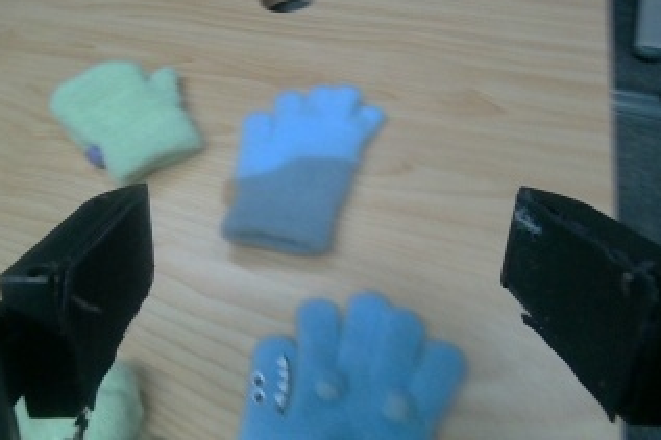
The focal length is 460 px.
Operator: Which side of the image would the cloth at (115, 107) move toward on its way to the glove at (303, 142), the left or the right?
[1] right [2] left
Robot: [1]
Operator: Please say whether the cloth at (115, 107) is too wide for gripper fingers that open to 1.7 in.
[1] Yes [2] No
Robot: [1]
Operator: Is the glove wider than 1.2 in in width?
[1] No [2] Yes
Robot: [2]
